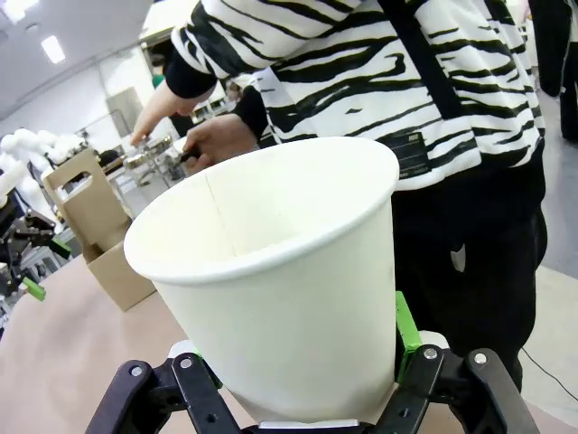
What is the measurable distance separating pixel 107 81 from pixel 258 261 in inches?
252.23

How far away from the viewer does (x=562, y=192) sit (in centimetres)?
155.4

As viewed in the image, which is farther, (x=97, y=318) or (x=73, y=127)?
(x=73, y=127)

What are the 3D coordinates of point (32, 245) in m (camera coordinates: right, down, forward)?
(-0.389, 0.032, 0.389)

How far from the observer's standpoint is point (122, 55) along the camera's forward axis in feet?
16.238

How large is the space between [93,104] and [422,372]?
6.341 meters

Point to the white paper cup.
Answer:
(271, 271)

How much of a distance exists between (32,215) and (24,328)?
28.6cm

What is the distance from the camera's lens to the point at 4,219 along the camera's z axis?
33.4 centimetres

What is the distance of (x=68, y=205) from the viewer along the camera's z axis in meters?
0.419

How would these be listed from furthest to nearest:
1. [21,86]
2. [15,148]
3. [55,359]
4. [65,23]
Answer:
[21,86] → [65,23] → [15,148] → [55,359]

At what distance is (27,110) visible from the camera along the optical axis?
4206mm

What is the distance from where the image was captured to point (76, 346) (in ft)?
1.275

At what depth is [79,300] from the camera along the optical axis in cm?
51.4

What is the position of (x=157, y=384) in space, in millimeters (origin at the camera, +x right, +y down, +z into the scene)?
(-43, 53, 93)

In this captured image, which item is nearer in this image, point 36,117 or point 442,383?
point 442,383

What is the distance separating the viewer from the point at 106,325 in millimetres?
411

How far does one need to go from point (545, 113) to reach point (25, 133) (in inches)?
180.64
